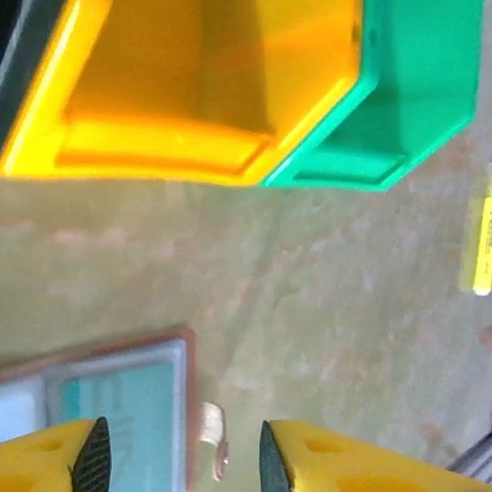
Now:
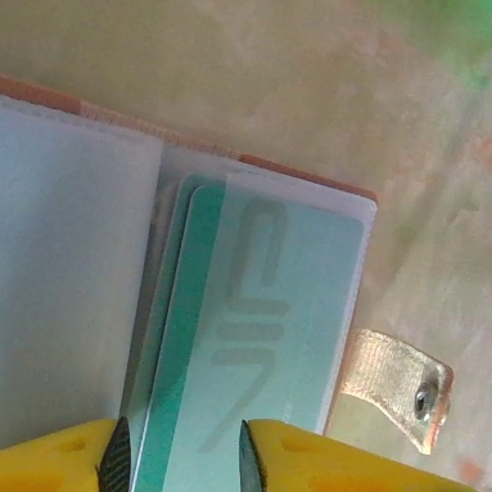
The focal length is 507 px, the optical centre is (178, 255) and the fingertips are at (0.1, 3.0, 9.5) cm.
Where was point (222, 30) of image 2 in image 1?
[66, 297]
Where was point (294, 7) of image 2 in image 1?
[109, 262]
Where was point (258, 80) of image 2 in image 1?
[96, 307]
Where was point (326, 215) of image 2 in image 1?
[149, 363]
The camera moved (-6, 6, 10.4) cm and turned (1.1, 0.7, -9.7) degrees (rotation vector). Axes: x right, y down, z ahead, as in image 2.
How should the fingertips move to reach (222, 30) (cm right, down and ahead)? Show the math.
Same point in image 1: (66, 297)
Lens distortion: small
With the camera's turn undone = (66, 297) rotated by (-1.1, -0.7, 9.7) degrees = (53, 287)
Parallax in y = 287 - 30 = 257 px
Pixels from centre = 287 - 255 = 32 px
Depth = (focal length * move down - pixels from centre * move ahead) / parallax = (507 * 6 - 32 * 10.4) / 257 = (3042 - 332.8) / 257 = 2709.2 / 257 = 10.5 cm
Right of the camera = (x - centre x) * depth / focal length = (222 - 178) * 10.5 / 507 = 0.9 cm
Down from the camera = (y - centre y) * depth / focal length = (30 - 255) * 10.5 / 507 = -4.7 cm
Offset = (right, down, depth) - fingertips = (0.9, -4.7, 10.5) - (0.1, 3.0, 9.5) = (0.8, -7.7, 1.0) cm
Between the fingers? no
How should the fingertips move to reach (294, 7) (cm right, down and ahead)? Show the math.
Same point in image 1: (109, 262)
Lens distortion: small
With the camera's turn undone = (109, 262) rotated by (-1.1, -0.7, 9.7) degrees = (102, 259)
Parallax in y = 259 - 7 = 252 px
Pixels from centre = 259 - 255 = 4 px
Depth = (focal length * move down - pixels from centre * move ahead) / parallax = (507 * 6 - 4 * 10.4) / 252 = (3042 - 41.6) / 252 = 3000.4 / 252 = 11.9 cm
Right of the camera = (x - centre x) * depth / focal length = (294 - 178) * 11.9 / 507 = 2.7 cm
Down from the camera = (y - centre y) * depth / focal length = (7 - 255) * 11.9 / 507 = -5.8 cm
Offset = (right, down, depth) - fingertips = (2.7, -5.8, 11.9) - (0.1, 3.0, 9.5) = (2.6, -8.8, 2.4) cm
Between the fingers? no
